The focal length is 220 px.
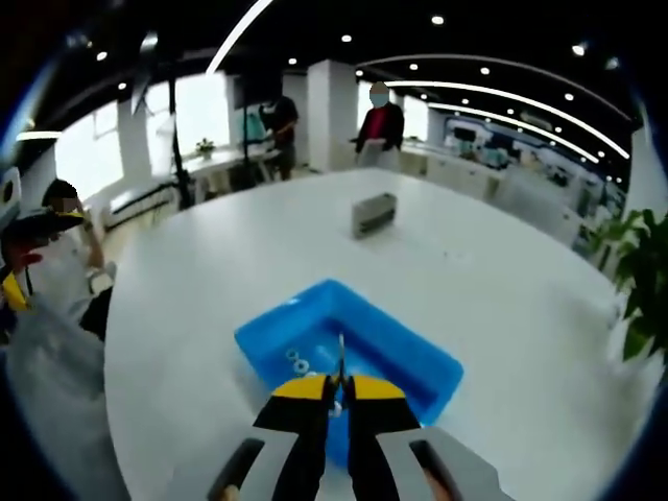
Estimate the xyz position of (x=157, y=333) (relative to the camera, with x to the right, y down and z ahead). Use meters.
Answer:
(-0.246, 0.093, 0.219)

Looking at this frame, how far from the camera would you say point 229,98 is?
2.715 meters

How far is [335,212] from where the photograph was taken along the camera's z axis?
54.1 centimetres

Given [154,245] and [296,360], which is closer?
[296,360]

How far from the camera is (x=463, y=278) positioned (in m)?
0.333

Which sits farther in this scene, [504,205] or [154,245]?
[504,205]

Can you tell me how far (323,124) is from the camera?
10.928ft

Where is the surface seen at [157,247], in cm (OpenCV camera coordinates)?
(-43.5, -4.3, 40.6)

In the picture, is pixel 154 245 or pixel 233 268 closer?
pixel 233 268

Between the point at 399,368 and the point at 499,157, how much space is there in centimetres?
529.8

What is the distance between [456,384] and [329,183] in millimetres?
763

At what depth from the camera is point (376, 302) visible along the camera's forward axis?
290 millimetres

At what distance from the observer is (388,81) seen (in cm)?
364.3

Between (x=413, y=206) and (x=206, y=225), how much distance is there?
22.57 inches

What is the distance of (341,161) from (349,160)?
177 millimetres

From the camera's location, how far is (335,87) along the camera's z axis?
9.455ft

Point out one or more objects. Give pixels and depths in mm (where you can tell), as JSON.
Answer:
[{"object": "small metal washers", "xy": [300, 364], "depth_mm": 206}, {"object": "thin metal tweezers", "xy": [341, 360]}]

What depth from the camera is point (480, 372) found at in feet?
0.630
